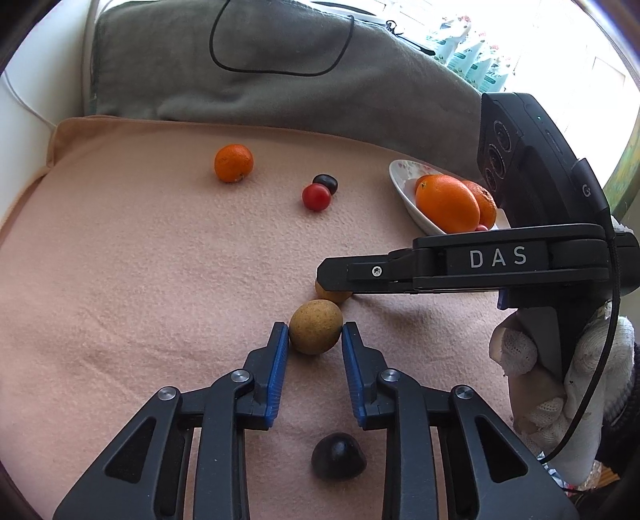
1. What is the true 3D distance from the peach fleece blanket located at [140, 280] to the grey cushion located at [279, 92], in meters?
0.257
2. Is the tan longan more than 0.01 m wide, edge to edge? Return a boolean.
true
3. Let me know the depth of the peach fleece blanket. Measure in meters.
0.124
